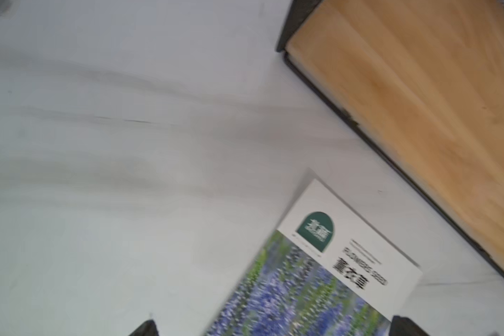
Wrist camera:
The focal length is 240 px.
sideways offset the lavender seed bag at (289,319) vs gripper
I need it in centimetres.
right 1.7 centimetres

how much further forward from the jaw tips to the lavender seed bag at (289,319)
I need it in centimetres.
approximately 5.0 centimetres

